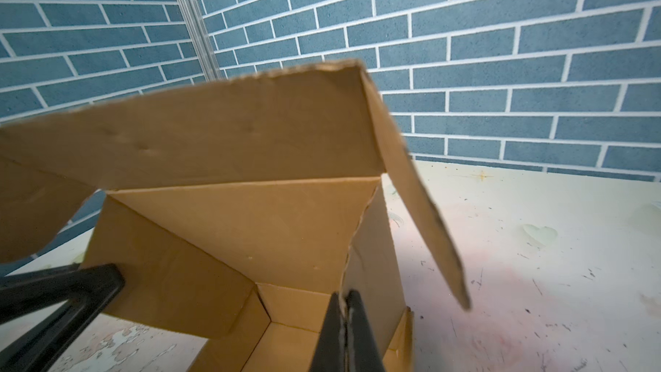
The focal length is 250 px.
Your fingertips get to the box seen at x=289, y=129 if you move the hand one centimetre to the left, six centimetres up and one centimetre forward.
